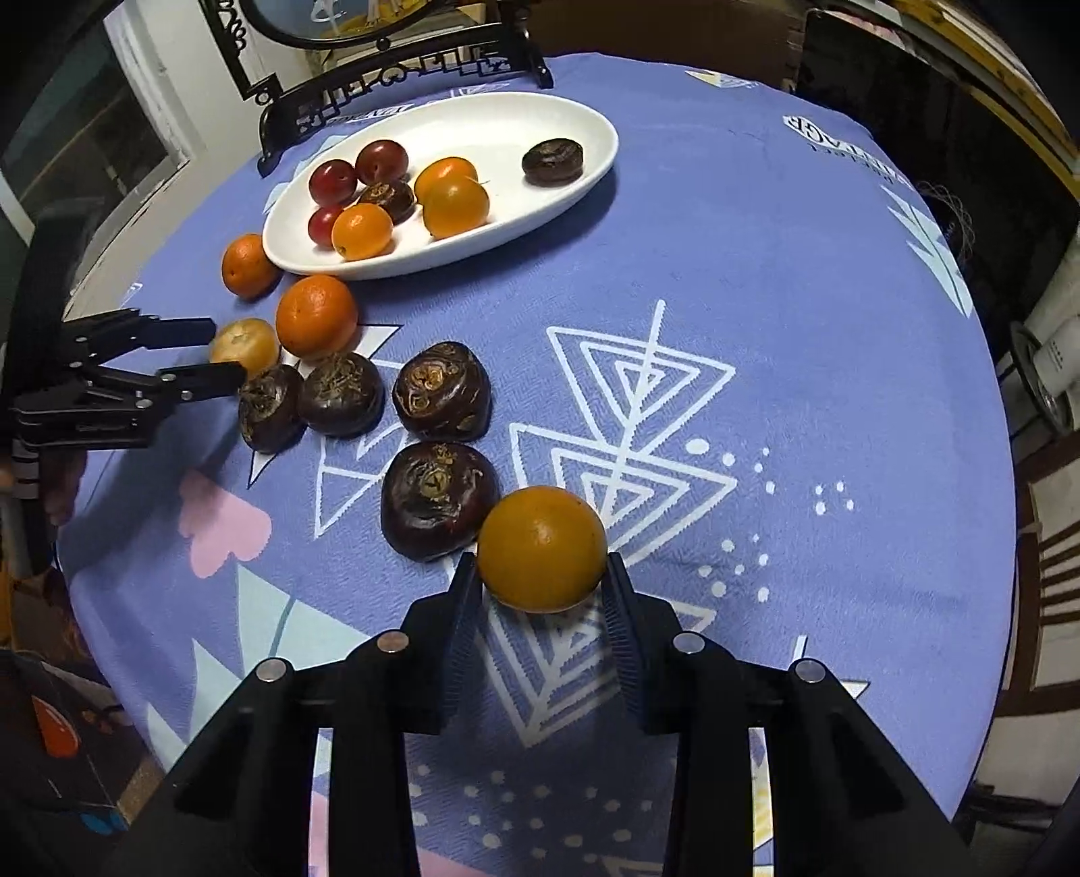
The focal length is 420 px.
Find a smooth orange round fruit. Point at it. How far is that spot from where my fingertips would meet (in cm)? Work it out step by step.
Where the fingertips would meet: pixel (545, 573), depth ≈ 12.9 cm
Smooth orange round fruit: pixel (541, 546), depth ≈ 10.1 cm
Ahead = object depth - fingertip depth = 10.1 - 12.9 = -2.8 cm
Right of the fingertips ≈ -0.1 cm
Down from the fingertips ≈ -1.5 cm
Straight-line distance = √(ahead² + right² + down²) = √((-2.8)² + (-0.1)² + (-1.5)²) = 3.2 cm
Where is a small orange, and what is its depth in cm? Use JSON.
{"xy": [362, 233], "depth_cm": 19.1}
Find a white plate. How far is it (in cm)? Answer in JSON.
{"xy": [485, 129], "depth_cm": 27.2}
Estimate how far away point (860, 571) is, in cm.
12.6
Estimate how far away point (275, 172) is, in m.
0.348
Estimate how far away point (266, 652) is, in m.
0.136
